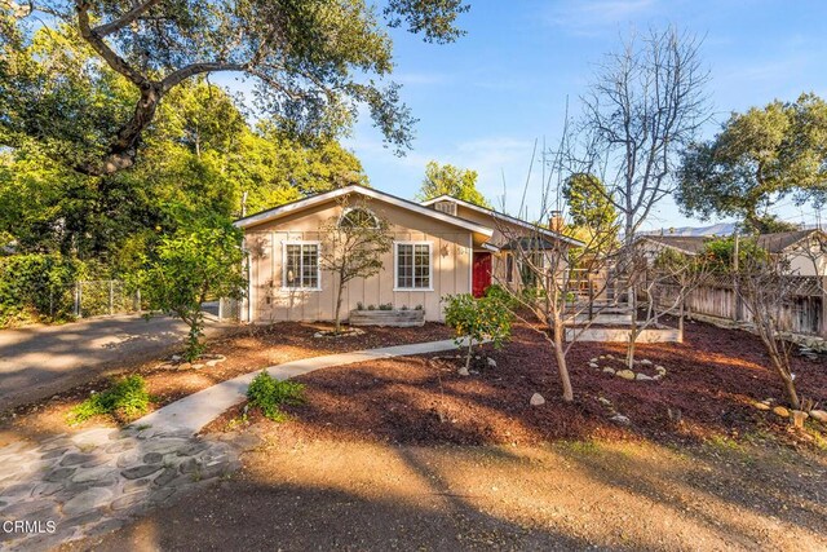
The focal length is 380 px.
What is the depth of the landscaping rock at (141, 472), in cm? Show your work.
Edges: (122, 476), (162, 466)
True size: about 37.6 cm
Size in pixels = sqrt((162 - 122)^2 + (476 - 466)^2) = 41 px
Depth = focal length * true size / size in pixels = 380 * 37.6 / 41 = 348.5 cm
